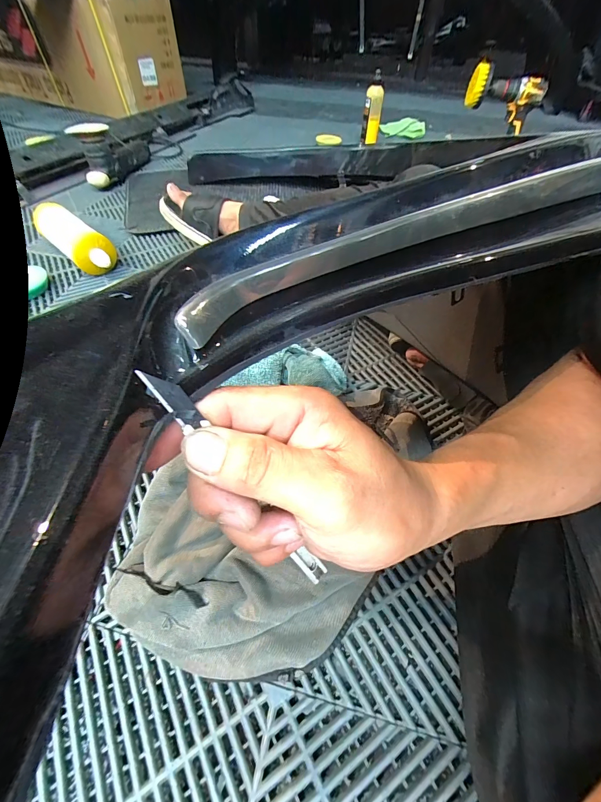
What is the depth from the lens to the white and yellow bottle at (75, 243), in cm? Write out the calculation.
Opposite edges: (37, 205), (112, 269)
True size across the view ≈ 21.5 cm
Apparent size = √((112 - 37)² + (269 - 205)²) = 99 px
Focal length ≈ 320 px
Distance = focal length · true size / apparent size = 320 · 21.5 / 99 = 69.5 cm
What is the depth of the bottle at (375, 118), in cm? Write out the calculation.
Opposite edges: (375, 84), (373, 144)
True size across the view ≈ 22.7 cm
Apparent size = √((375 - 373)² + (144 - 84)²) = 60 px
Distance = focal length · true size / apparent size = 320 · 22.7 / 60 = 121.1 cm
